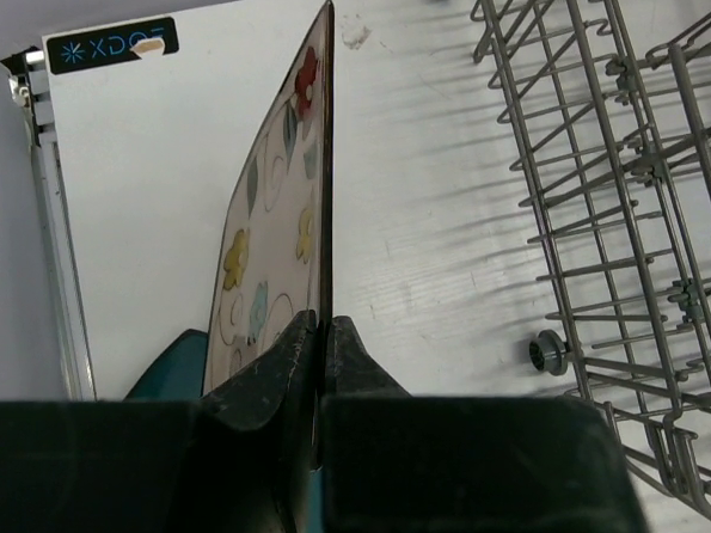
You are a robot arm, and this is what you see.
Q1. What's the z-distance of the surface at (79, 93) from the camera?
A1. 392 mm

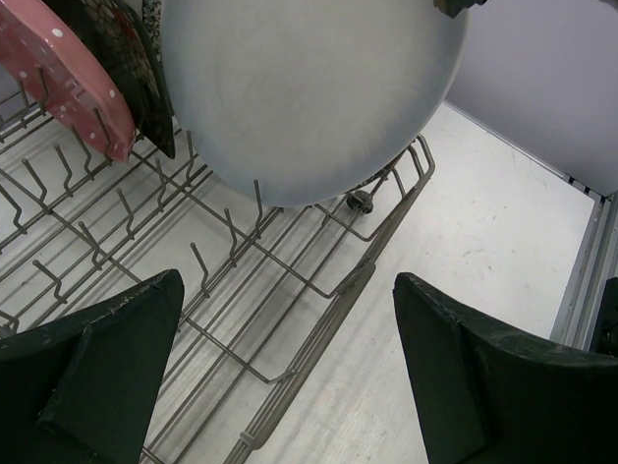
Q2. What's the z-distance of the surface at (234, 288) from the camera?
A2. 432 mm

